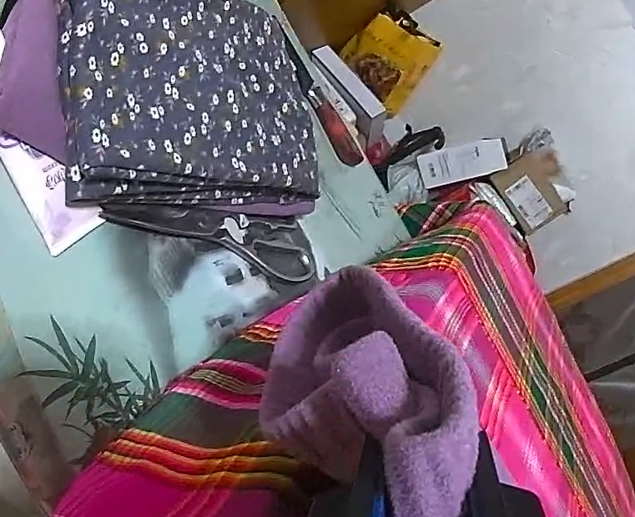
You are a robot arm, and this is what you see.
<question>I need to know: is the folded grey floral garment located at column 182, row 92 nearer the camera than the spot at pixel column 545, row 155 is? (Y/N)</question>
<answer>Y.</answer>
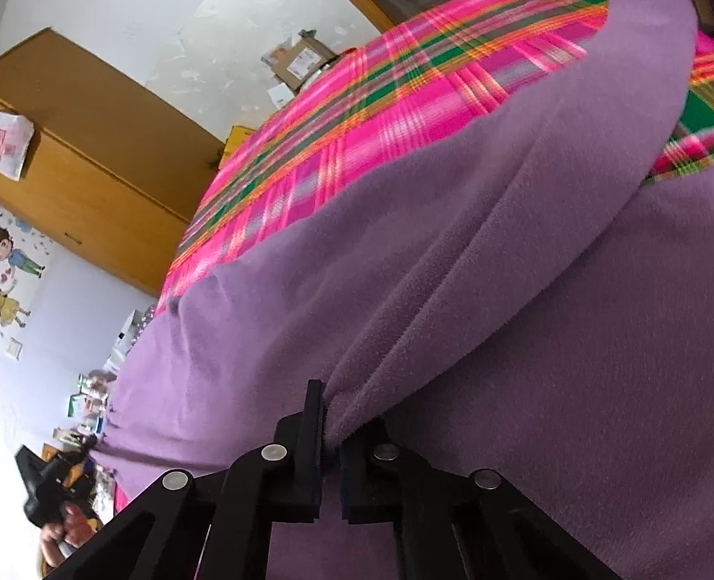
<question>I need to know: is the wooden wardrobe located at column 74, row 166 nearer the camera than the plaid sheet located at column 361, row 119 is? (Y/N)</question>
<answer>N.</answer>
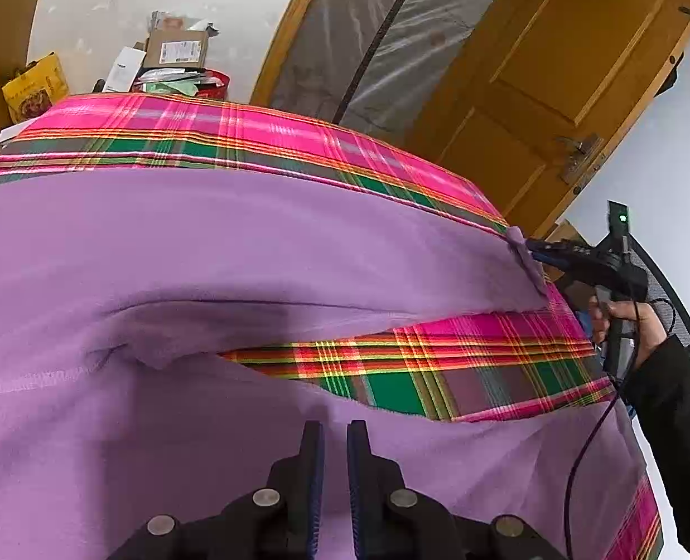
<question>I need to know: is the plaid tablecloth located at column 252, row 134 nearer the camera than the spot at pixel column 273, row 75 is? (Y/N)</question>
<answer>Y.</answer>
